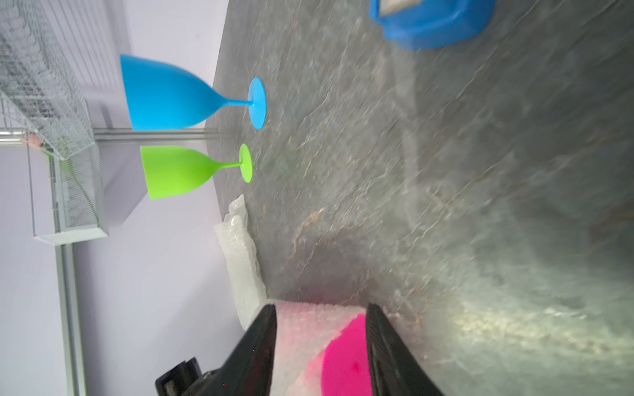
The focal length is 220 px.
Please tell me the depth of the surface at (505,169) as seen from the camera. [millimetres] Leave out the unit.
118

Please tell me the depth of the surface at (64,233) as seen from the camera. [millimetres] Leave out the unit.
523

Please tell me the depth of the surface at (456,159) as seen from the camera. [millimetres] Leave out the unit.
137

